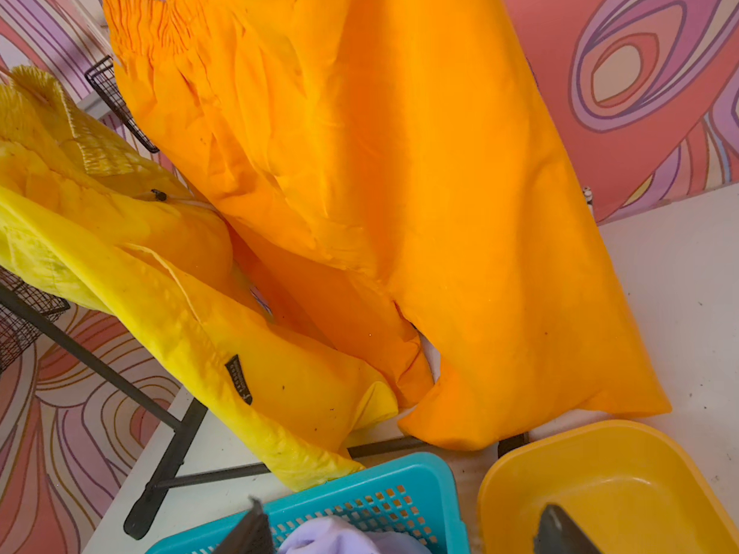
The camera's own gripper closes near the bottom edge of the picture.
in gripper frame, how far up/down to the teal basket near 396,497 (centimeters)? Down 22.5cm.
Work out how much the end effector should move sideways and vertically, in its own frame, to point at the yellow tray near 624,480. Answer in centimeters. Right 19.1cm, down 20.6cm.
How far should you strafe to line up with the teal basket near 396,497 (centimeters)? Left 1.1cm.
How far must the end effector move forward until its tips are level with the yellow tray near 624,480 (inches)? Approx. 7.5in.
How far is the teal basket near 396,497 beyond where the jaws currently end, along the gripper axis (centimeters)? Approx. 18.9cm.
